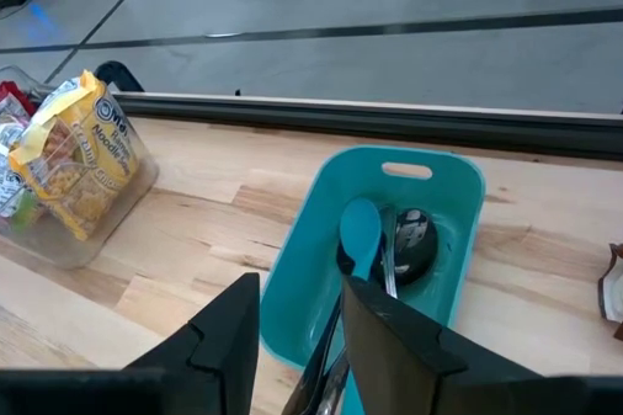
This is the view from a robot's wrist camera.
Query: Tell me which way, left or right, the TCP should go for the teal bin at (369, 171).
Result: right
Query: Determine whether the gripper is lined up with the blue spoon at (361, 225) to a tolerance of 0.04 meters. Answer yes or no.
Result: no
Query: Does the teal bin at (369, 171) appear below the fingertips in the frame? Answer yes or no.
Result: no
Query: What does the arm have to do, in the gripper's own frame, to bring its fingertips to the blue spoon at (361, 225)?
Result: 0.058 meters right / 0.046 meters down / 0.173 meters forward
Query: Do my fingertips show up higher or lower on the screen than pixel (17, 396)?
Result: higher
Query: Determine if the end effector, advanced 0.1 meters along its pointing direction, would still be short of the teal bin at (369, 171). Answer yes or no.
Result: yes
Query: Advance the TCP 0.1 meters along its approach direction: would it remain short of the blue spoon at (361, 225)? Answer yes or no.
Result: yes
